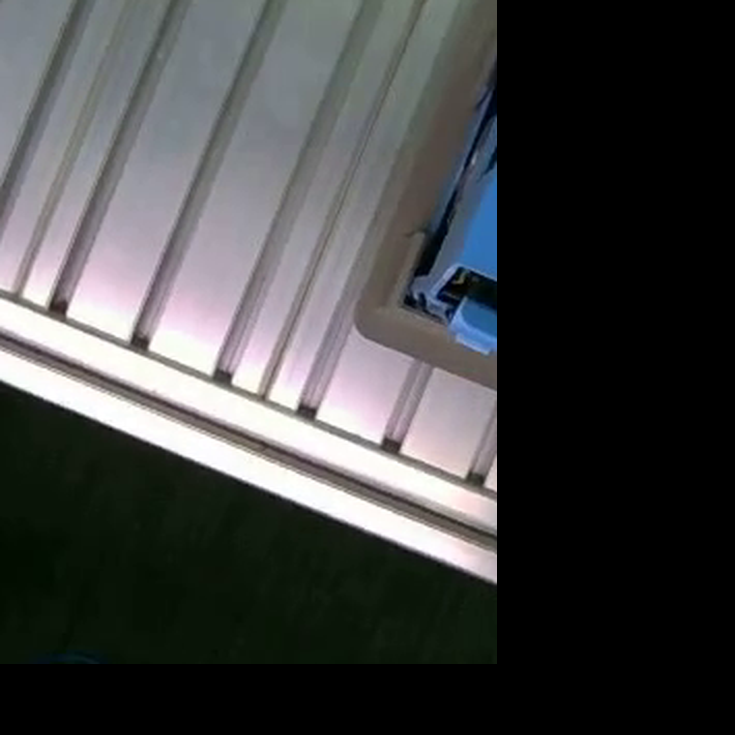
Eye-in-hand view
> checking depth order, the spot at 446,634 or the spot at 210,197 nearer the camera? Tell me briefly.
It's the spot at 210,197.
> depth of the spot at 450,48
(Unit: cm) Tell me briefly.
Close to 34.5 cm.
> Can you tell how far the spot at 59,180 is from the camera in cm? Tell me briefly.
It's about 36.8 cm away.
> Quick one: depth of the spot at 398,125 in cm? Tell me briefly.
35.0 cm or so.
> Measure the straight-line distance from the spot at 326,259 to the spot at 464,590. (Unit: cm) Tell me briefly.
Roughly 93.5 cm.
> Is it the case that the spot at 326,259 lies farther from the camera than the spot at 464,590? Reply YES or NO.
NO
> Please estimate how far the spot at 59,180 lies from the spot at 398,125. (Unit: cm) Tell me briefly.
15.2 cm
